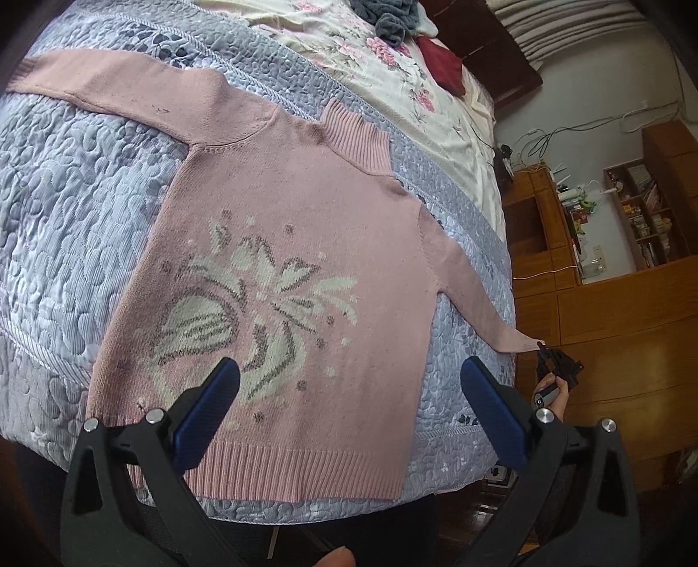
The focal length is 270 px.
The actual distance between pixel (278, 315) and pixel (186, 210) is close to 15.8 cm.
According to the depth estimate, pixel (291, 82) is 40.8 cm from the camera.
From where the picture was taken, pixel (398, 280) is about 43.3 cm away.
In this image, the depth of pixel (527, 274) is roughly 165.0 cm.
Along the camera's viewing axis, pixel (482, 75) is 119.4 cm out.
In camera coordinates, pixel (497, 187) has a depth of 104.3 cm.
